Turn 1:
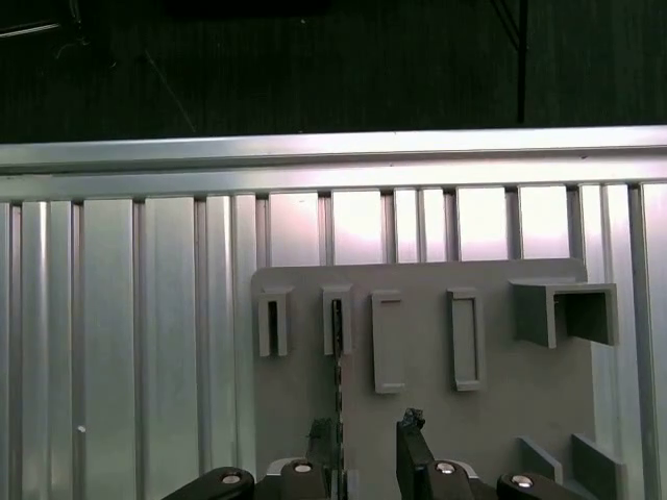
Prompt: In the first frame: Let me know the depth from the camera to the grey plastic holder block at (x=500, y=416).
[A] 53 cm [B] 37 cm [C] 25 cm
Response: [C]

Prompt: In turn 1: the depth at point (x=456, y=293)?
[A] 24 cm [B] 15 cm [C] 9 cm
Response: [A]

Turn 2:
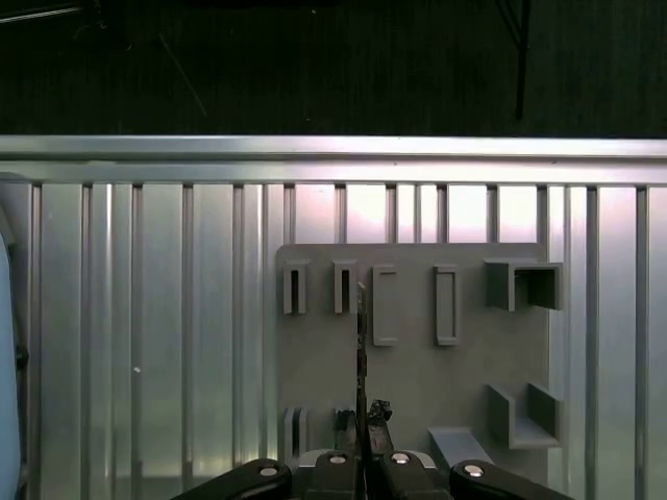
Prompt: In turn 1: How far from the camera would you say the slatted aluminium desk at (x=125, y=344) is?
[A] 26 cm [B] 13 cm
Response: [A]

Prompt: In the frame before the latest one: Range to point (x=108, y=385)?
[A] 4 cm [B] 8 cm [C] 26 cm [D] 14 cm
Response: [C]

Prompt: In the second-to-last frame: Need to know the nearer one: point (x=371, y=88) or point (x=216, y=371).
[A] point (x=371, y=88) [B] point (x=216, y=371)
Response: [B]

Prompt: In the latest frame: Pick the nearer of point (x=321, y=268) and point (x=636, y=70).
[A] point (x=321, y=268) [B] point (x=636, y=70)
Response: [A]

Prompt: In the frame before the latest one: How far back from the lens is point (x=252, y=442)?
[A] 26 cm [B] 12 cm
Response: [A]

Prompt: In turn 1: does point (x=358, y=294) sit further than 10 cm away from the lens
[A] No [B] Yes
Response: [B]

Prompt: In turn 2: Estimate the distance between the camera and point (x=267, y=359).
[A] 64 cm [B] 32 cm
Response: [B]

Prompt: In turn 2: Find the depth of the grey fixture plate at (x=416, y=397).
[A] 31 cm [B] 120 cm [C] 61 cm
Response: [A]

